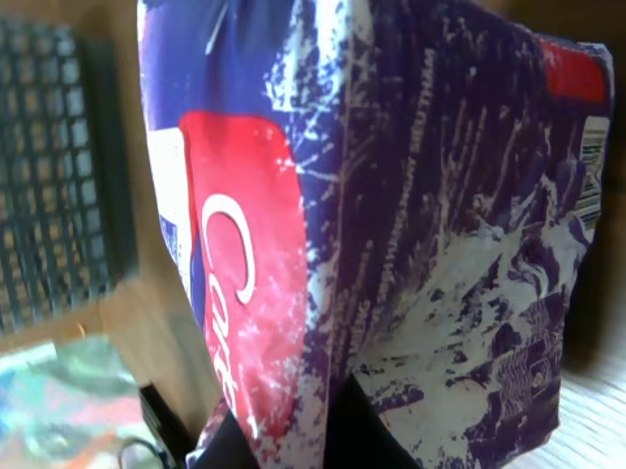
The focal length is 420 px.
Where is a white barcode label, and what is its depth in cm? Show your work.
Position in the image: (596, 128)
Edge pixels: (585, 228), (597, 116)
Size in the image = √((597 - 585)² + (228 - 116)²) = 113 px
Physical size ≈ 3.2 cm
Depth = focal length · physical size / size in the image = 420 · 3.2 / 113 = 11.9 cm
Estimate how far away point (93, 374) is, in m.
1.043
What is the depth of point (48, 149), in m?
0.480
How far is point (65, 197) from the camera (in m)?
0.505
